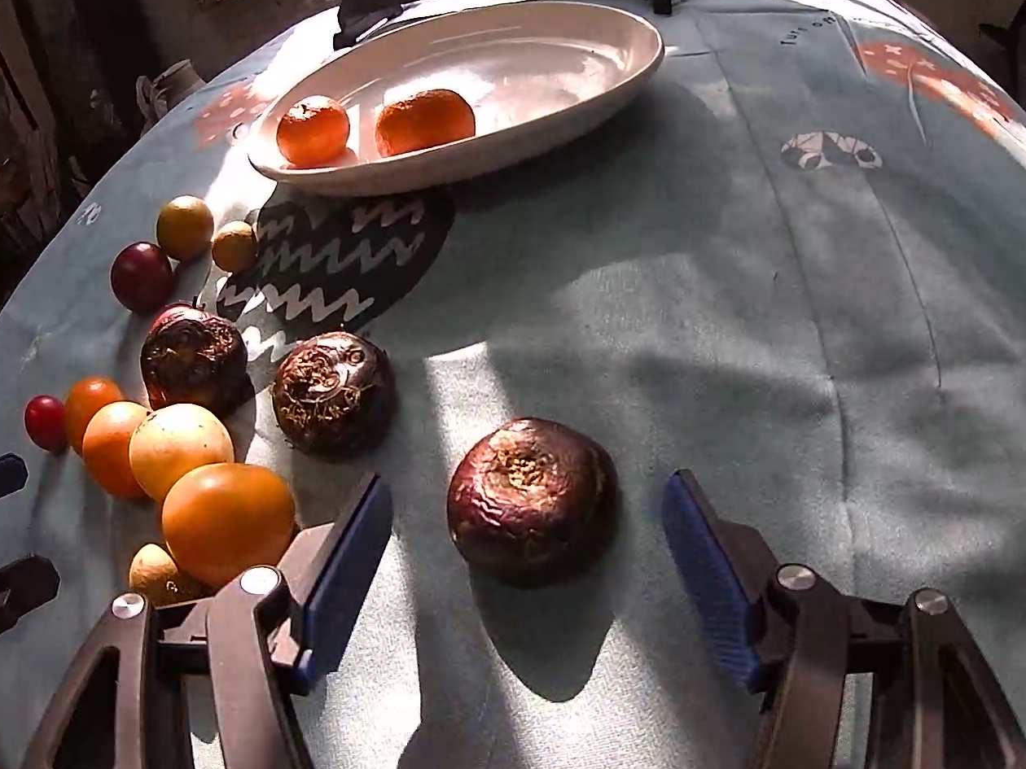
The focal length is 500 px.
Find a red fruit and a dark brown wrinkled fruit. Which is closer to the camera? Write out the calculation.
Red fruit: at (141, 270), depth: about 21.0 cm
Dark brown wrinkled fruit: at (535, 495), depth: about 11.1 cm
Depths: 11.1 < 21.0
Closer: dark brown wrinkled fruit
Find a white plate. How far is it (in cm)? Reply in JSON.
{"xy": [544, 72], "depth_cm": 28.6}
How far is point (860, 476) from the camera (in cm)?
11.2
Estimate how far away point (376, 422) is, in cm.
14.9
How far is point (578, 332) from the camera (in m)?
0.159
